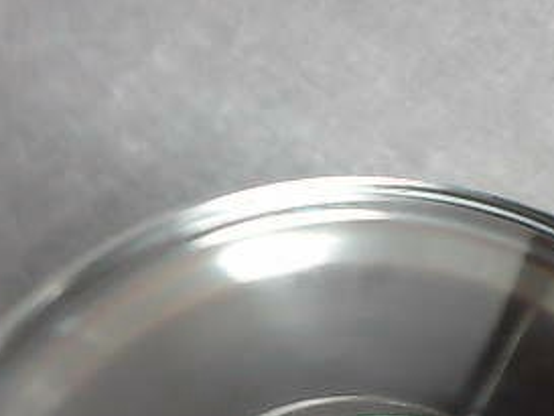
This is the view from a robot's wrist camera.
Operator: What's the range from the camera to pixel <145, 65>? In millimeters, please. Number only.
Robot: 387
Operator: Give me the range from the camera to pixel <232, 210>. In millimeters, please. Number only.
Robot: 179
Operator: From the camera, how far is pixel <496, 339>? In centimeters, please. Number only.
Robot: 18.0
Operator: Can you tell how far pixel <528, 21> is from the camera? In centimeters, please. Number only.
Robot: 39.7
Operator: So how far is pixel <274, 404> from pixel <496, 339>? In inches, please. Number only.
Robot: 1.8
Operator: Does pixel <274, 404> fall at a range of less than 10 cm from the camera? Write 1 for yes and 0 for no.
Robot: 0
